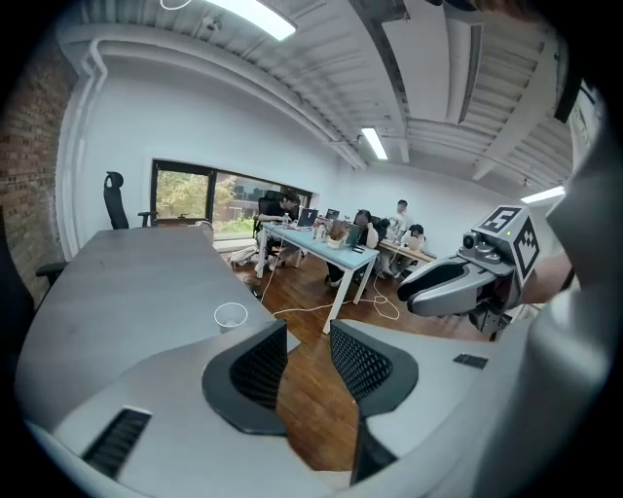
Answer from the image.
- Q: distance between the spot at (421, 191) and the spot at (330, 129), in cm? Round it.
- My estimate is 255 cm.
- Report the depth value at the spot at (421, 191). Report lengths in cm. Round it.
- Roughly 287 cm.
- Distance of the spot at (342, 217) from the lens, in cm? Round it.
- About 412 cm.
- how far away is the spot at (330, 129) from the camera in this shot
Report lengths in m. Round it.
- The depth is 2.02 m.
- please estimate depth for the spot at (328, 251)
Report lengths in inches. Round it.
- I'd estimate 43 in.
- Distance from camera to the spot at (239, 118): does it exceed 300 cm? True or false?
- False.
